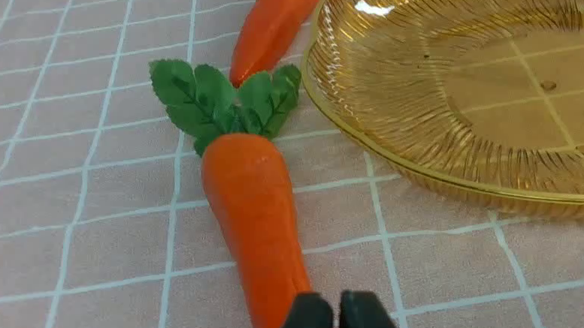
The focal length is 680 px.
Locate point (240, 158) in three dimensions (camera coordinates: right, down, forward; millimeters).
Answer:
(-22, -2, 290)

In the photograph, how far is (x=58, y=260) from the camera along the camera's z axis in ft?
1.03

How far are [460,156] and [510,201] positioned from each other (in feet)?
0.21

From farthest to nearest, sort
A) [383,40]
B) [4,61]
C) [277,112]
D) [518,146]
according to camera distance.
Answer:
[4,61], [383,40], [277,112], [518,146]

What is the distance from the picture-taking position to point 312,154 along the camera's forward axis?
0.34 m

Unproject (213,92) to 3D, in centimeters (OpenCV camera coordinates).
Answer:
(-3.8, -3.4, 32.9)

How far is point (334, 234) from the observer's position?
297mm

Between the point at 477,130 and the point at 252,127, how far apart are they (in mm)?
111

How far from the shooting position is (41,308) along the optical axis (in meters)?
0.29

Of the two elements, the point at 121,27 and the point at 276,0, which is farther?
the point at 121,27

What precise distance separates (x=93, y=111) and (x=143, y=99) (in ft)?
0.10

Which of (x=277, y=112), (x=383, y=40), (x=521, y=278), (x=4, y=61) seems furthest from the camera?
(x=4, y=61)

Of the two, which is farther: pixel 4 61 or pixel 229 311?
pixel 4 61

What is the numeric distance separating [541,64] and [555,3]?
56 millimetres

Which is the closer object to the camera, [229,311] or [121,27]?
[229,311]

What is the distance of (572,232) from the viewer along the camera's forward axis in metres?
0.28

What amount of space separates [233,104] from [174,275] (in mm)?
89

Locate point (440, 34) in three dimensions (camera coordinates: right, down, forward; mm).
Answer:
(87, -76, 397)

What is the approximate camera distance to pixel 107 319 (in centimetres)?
28.5

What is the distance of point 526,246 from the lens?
10.77 inches

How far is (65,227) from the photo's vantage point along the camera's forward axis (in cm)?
33.1

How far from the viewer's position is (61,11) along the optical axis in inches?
20.00

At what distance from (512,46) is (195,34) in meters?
0.20
